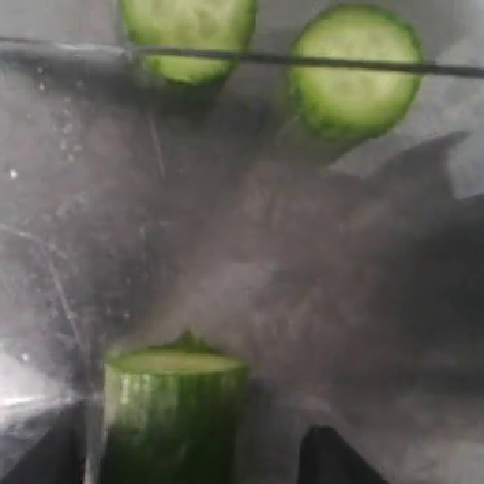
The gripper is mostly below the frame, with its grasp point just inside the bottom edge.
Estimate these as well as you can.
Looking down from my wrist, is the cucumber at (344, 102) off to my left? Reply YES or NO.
NO
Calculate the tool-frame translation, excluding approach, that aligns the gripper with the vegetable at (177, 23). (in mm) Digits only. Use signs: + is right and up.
[-3, 75]
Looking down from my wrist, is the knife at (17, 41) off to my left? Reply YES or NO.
YES
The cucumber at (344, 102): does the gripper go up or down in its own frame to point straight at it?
up
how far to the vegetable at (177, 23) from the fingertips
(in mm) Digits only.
81
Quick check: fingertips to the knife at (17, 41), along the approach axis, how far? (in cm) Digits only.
2.9
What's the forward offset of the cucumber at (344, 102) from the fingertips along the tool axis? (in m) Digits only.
0.026
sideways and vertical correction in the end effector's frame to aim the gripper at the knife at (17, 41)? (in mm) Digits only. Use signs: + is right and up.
[-32, 72]
